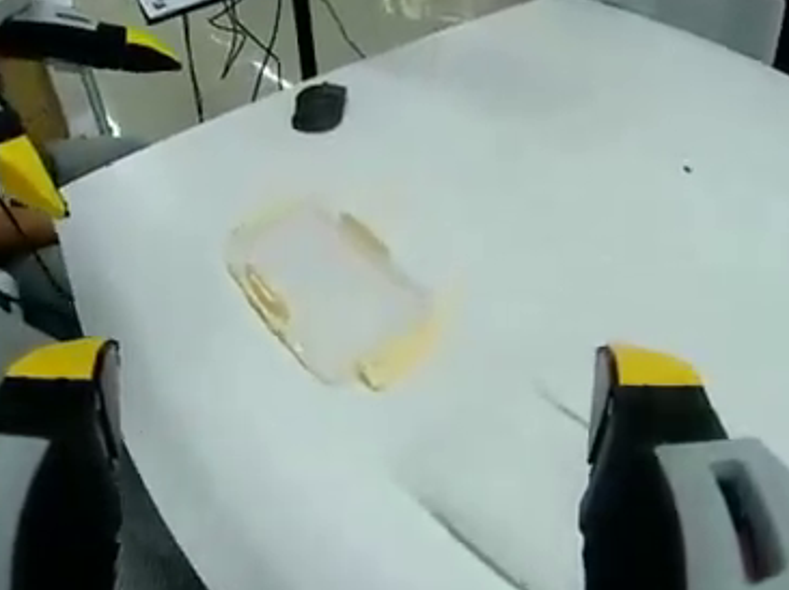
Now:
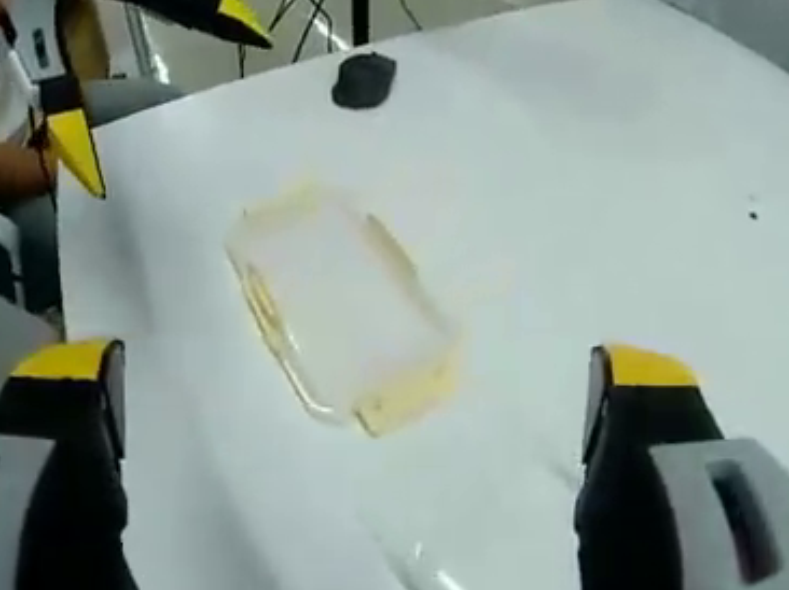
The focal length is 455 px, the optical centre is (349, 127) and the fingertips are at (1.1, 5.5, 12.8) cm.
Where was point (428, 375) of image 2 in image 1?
[414, 336]
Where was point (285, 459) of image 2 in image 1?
[302, 420]
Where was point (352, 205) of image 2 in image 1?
[325, 209]
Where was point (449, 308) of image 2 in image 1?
[424, 281]
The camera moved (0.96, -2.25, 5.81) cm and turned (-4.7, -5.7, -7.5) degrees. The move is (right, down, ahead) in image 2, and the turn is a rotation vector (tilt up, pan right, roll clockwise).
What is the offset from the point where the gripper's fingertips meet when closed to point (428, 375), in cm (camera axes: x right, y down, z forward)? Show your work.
Same point in image 1: (414, 336)
Lens distortion: too large to triangulate
Depth ≈ 24.9 cm
Right of the camera ≈ 4.9 cm
Down from the camera ≈ 15.4 cm
From the fingertips = (right, down, depth) - fingertips = (4.9, 15.4, 24.9) - (1.1, 5.5, 12.8) = (3.8, 9.9, 12.1) cm
Is that point where the fingertips would close? no
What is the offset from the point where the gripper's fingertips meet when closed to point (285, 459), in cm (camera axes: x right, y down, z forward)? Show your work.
Same point in image 1: (302, 420)
Lens distortion: too large to triangulate
Depth ≈ 20.5 cm
Right of the camera ≈ -3.6 cm
Down from the camera ≈ 18.8 cm
From the fingertips = (right, down, depth) - fingertips = (-3.6, 18.8, 20.5) - (1.1, 5.5, 12.8) = (-4.7, 13.3, 7.7) cm
Is that point where the fingertips would close? no
